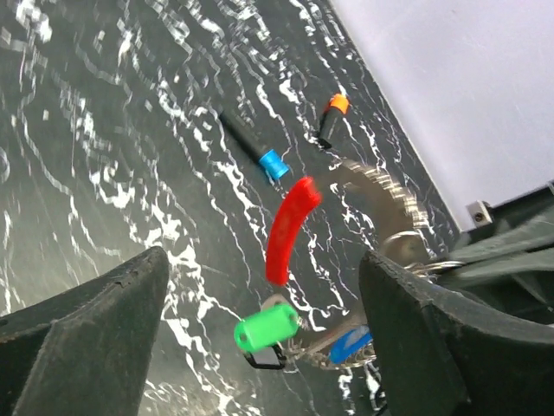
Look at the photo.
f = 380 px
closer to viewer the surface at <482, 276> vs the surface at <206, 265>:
The surface at <482, 276>
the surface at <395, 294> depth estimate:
111 millimetres
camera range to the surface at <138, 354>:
118 millimetres
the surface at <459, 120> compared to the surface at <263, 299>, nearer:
The surface at <263, 299>
